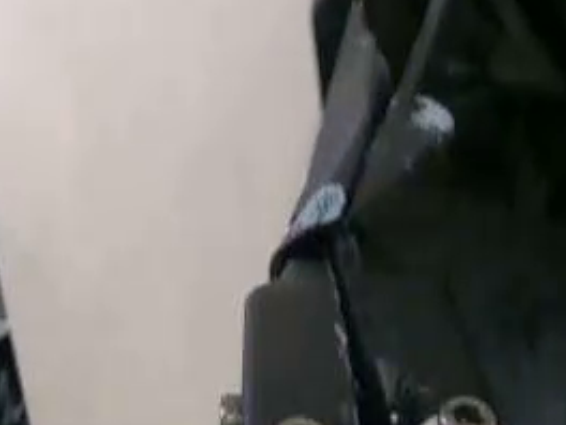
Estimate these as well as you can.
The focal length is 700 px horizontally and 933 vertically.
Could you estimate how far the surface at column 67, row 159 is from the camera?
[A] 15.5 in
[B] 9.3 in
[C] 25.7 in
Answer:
C
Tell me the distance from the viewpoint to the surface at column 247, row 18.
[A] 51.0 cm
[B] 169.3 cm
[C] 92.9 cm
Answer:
A
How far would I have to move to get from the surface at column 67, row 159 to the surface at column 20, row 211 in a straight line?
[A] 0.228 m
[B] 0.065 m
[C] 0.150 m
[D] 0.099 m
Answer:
D
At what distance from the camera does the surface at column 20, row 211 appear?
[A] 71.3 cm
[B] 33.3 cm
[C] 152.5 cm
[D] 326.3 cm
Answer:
A
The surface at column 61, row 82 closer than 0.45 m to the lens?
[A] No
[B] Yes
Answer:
A
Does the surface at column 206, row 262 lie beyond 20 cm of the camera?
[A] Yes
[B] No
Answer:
A
